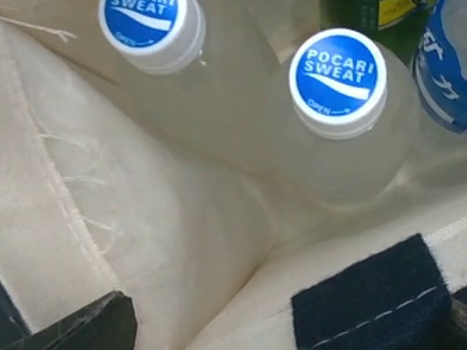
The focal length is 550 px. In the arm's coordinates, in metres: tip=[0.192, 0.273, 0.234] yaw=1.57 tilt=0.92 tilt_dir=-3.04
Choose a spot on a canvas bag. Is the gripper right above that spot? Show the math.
Canvas bag: at (82, 207)
Going straight down, the gripper lands at: (322, 274)
Error right in the picture ≈ -0.056 m
Error up in the picture ≈ 0.027 m
Picture right, in the arm's axes = (cos(yaw), sin(yaw)) = (cos(1.57), sin(1.57)) = (0.001, 1.000)
Picture up, in the arm's axes = (-sin(yaw), cos(yaw)) = (-1.000, 0.001)
Move = error right · picture right + error up · picture up = -0.056 · (0.001, 1.000) + 0.027 · (-1.000, 0.001) = (-0.027, -0.056) m
Goal = tip + move = (0.192, 0.273) + (-0.027, -0.056) = (0.165, 0.217) m
Distance to move = √((-0.027)² + (-0.056)²) = 0.062 m
Lined up (within 0.02 m)? 0.062 ≥ 0.02, so no
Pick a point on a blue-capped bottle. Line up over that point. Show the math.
Blue-capped bottle: at (343, 119)
Going straight down, the gripper lands at: (322, 274)
Error right in the picture ≈ 0.019 m
Error up in the picture ≈ 0.053 m
Picture right, in the arm's axes = (cos(yaw), sin(yaw)) = (cos(1.57), sin(1.57)) = (0.001, 1.000)
Picture up, in the arm's axes = (-sin(yaw), cos(yaw)) = (-1.000, 0.001)
Move = error right · picture right + error up · picture up = 0.019 · (0.001, 1.000) + 0.053 · (-1.000, 0.001) = (-0.053, 0.019) m
Goal = tip + move = (0.192, 0.273) + (-0.053, 0.019) = (0.139, 0.292) m
Distance to move = √((-0.053)² + 0.019²) = 0.056 m
Lined up before the move (within 0.02 m)? 0.056 ≥ 0.02, so no
